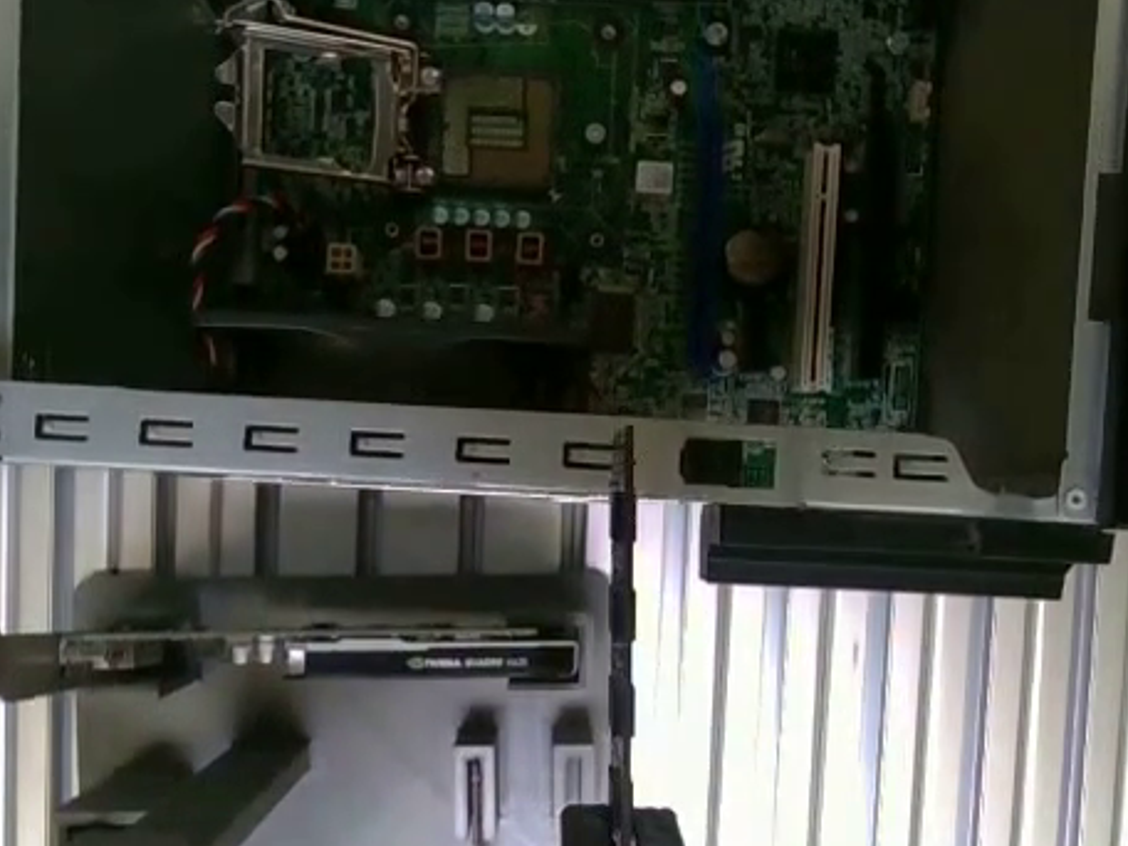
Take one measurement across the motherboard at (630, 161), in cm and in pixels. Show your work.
Physical size ≈ 24.5 cm
Edges: (237, 134), (927, 183)
Size in pixels = sqrt((927 - 237)^2 + (183 - 134)^2) = 692 px
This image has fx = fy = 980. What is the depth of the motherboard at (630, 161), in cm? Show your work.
Distance from the camera = focal length * physical size / size in pixels = 980 * 24.5 / 692 = 34.7 cm
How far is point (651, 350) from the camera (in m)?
0.36
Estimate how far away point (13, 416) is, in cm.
20.3
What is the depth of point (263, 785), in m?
0.32
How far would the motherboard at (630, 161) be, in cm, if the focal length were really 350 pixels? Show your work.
Distance from the camera = focal length * physical size / size in pixels = 350 * 24.5 / 692 = 12.4 cm
